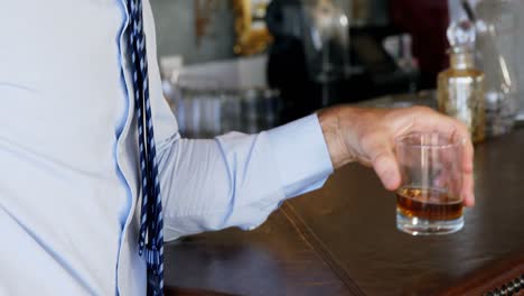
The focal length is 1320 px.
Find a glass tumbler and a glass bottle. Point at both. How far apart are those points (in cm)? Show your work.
Glass tumbler: pixel (429, 184), depth: about 142.1 cm
Glass bottle: pixel (462, 82), depth: about 183.6 cm
Offset in the image plane: about 16.4 cm
Depth offset = 183.6 - 142.1 = 41.5 cm
Total distance = sqrt(offset in the image plane^2 + depth offset^2) = sqrt(16.4^2 + 41.5^2) = 44.6 cm
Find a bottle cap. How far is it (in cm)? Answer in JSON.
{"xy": [461, 36], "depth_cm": 191.6}
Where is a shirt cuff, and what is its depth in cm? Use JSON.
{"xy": [301, 155], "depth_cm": 140.7}
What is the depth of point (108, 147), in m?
1.288
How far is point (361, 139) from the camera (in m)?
1.377
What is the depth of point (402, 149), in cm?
141.3
